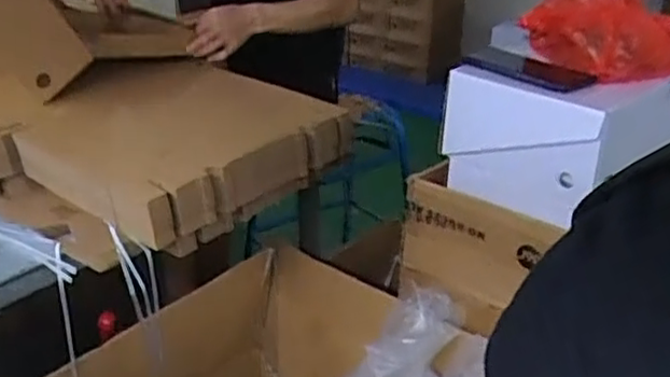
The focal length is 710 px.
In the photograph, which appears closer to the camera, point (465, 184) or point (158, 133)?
point (465, 184)

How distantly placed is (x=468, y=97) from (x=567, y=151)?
14.9 centimetres

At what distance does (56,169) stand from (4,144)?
0.093 meters

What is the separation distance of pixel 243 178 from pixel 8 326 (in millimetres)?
363

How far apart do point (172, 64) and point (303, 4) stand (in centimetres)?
27.6

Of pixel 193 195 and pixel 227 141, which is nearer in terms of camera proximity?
pixel 193 195

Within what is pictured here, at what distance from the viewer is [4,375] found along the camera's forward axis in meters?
0.904

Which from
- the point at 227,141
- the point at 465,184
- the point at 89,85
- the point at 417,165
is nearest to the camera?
the point at 465,184

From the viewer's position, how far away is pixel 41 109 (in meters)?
1.078

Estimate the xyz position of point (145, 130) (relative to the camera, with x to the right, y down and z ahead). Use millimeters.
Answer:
(-319, -97, 1182)

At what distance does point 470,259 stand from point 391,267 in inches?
23.91

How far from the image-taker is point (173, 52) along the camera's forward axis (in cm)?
125.4

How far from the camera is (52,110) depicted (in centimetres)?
108.1

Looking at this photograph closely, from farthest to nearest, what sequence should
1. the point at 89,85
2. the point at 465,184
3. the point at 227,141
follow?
the point at 227,141 → the point at 89,85 → the point at 465,184

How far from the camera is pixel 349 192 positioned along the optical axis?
2101 millimetres

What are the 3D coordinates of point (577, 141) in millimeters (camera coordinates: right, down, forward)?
(288, -56, 870)

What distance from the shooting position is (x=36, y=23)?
0.988m

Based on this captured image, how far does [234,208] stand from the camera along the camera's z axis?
95.3 cm

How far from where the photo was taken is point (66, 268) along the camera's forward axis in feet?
3.057

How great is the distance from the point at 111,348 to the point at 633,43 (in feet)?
2.654

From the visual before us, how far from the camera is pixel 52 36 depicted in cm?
102.4

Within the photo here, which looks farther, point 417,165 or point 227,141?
point 417,165

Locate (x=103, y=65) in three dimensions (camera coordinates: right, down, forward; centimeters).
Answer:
(-37.4, -19.9, 112.7)
